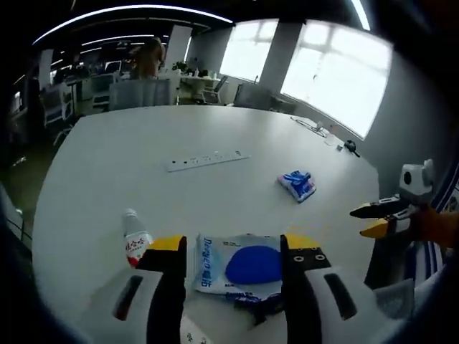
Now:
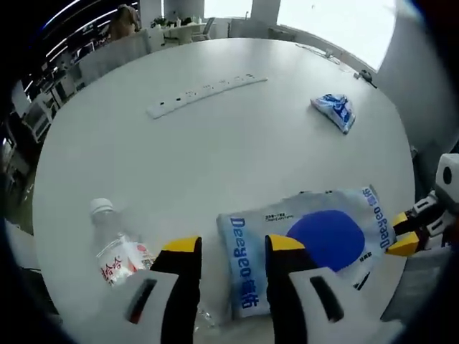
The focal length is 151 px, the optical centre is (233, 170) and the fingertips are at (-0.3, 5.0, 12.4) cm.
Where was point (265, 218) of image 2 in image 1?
[223, 243]
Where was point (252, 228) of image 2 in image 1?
[214, 246]
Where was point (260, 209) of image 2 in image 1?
[221, 238]
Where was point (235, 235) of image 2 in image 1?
[205, 246]
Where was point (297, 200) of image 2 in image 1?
[244, 237]
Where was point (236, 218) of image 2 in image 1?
[207, 238]
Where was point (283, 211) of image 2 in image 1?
[235, 241]
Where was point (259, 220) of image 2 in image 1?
[219, 243]
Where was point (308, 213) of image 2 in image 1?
[249, 245]
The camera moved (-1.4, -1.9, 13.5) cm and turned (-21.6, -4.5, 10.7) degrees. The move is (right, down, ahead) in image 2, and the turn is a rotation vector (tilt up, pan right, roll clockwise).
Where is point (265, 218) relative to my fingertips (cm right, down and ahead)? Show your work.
Same point in image 1: (223, 243)
Lens distortion: too large to triangulate
Depth by eye: about 14.4 cm
Right of the camera: about 3.2 cm
Down from the camera: about 4.9 cm
From the fingertips = (right, down, depth) - fingertips = (3.2, 4.9, 14.4) - (-0.3, 5.0, 12.4) = (3.5, -0.1, 2.0) cm
Between the fingers? no
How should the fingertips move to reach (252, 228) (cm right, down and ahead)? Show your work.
Same point in image 1: (214, 246)
Lens distortion: too large to triangulate
Depth by eye: about 13.8 cm
Right of the camera: about 1.9 cm
Down from the camera: about 5.7 cm
From the fingertips = (right, down, depth) - fingertips = (1.9, 5.7, 13.8) - (-0.3, 5.0, 12.4) = (2.2, 0.7, 1.4) cm
Between the fingers? maybe
